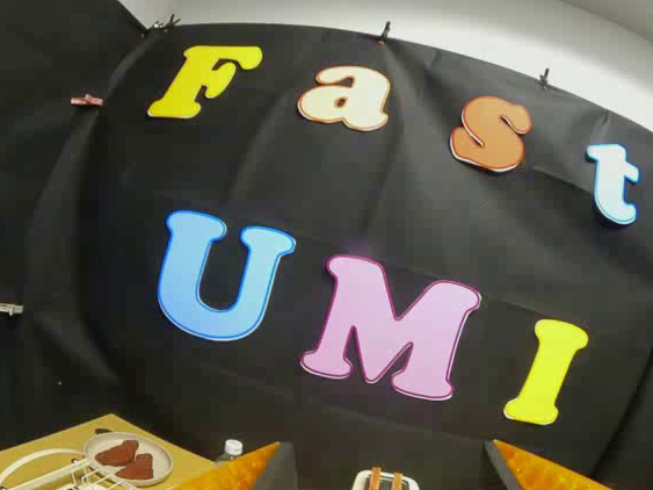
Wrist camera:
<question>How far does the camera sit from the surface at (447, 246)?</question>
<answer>approximately 33 inches</answer>
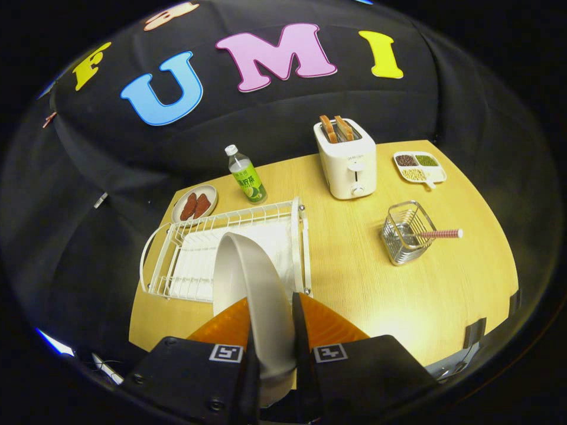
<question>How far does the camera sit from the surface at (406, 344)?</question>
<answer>approximately 8 inches</answer>
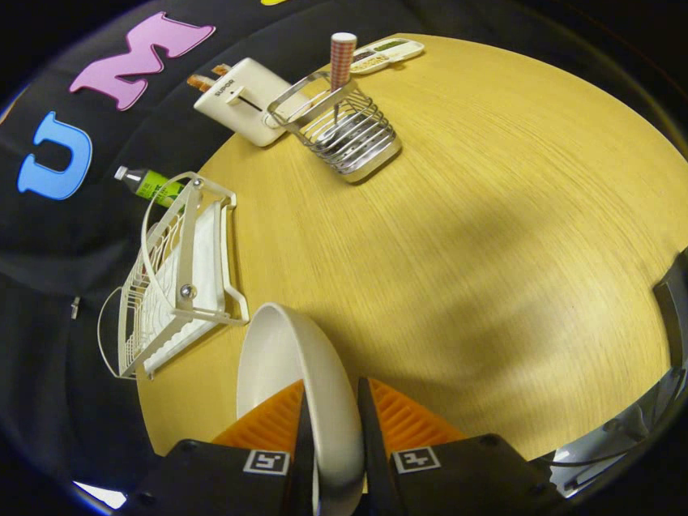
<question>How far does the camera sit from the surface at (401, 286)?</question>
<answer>approximately 7 inches</answer>
